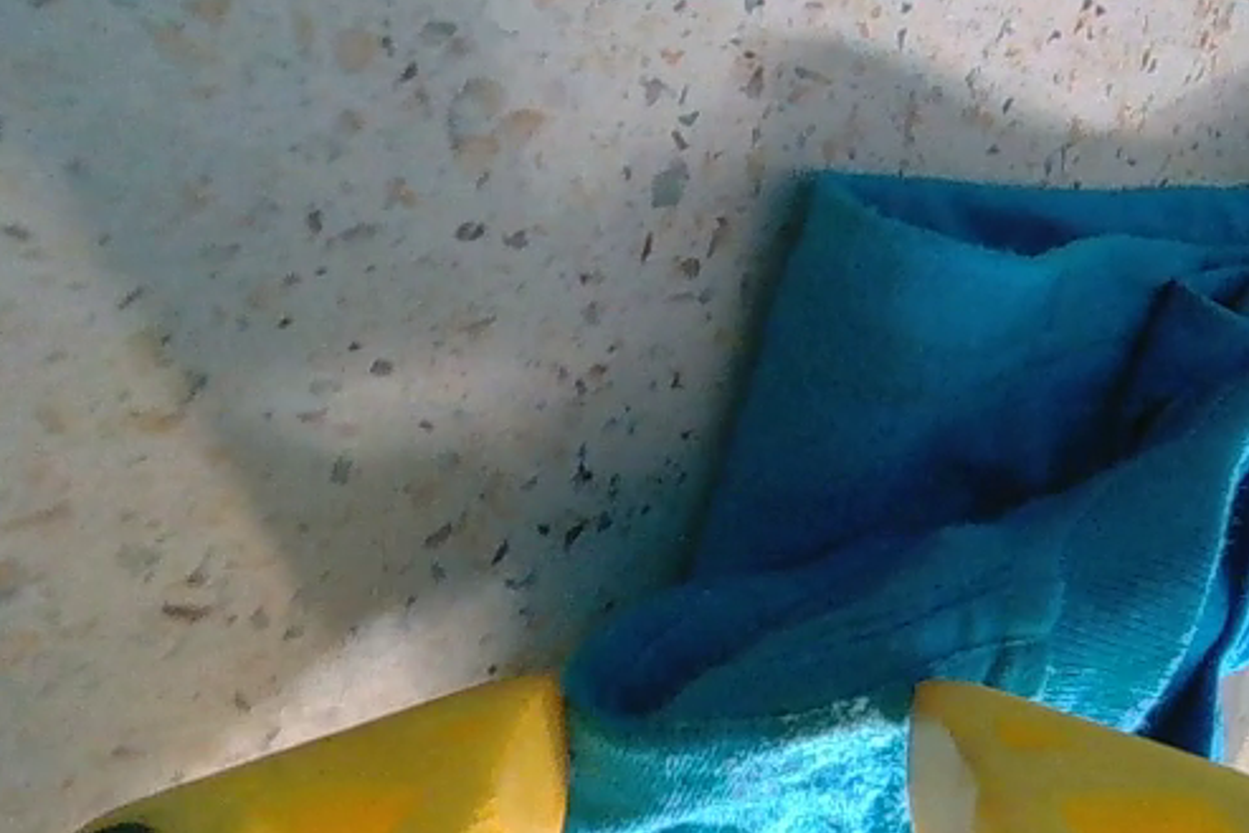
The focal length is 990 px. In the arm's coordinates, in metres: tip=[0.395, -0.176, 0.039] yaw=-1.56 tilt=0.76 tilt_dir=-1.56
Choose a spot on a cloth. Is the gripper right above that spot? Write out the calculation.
Cloth: pixel (1057, 429)
Spot straight below the gripper: (710, 711)
Offset right in the image: about 0.080 m
Offset up in the image: about -0.004 m
Image right, in the arm's axes = (cos(yaw), sin(yaw)) = (cos(-1.56), sin(-1.56)) = (0.011, -1.000)
Image up, in the arm's axes = (-sin(yaw), cos(yaw)) = (1.000, 0.011)
Move = offset right * image right + offset up * image up = 0.080 * (0.011, -1.000) + (-0.004) * (1.000, 0.011) = (-0.003, -0.080) m
Target = tip + move = (0.395, -0.176) + (-0.003, -0.080) = (0.392, -0.256) m
Length of the move = sqrt((-0.003)^2 + (-0.080)^2) = 0.080 m
Lined up (within 0.02 m)? 0.080 >= 0.02, so no
